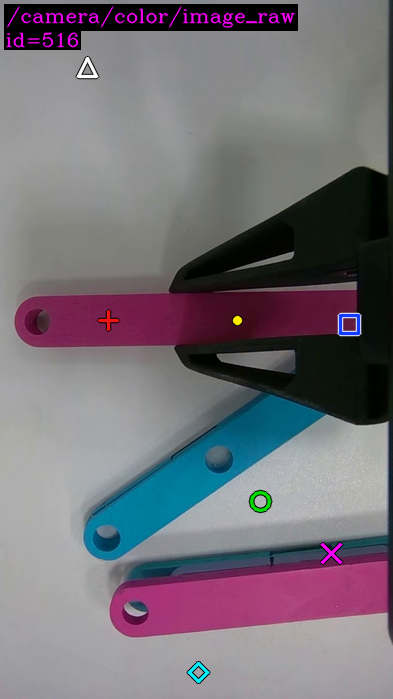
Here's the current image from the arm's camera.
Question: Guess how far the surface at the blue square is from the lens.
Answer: The range from the camera to the surface at the blue square is 0.120 meters.

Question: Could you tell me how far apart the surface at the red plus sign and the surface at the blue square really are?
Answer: The surface at the red plus sign and the surface at the blue square sit about 0.082 meters from each other.

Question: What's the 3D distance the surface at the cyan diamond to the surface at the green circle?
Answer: Between the surface at the cyan diamond and the surface at the green circle, the distance is 0.075 meters.

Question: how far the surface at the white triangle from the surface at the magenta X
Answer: As the crow flies, the surface at the white triangle to the surface at the magenta X is 0.196 meters.

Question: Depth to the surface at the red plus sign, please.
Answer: The surface at the red plus sign sits 0.122 meters from the camera.

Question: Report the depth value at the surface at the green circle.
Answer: The surface at the green circle is at a depth of 0.134 meters.

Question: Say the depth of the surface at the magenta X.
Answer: Measured from the camera, the surface at the magenta X is 0.131 meters away.

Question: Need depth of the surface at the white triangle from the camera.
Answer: The surface at the white triangle appears at a camera distance of 0.123 meters.

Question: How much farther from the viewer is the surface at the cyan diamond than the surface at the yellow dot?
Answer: The difference in camera distance, the surface at the cyan diamond minus the surface at the yellow dot, is 0.020 meters.

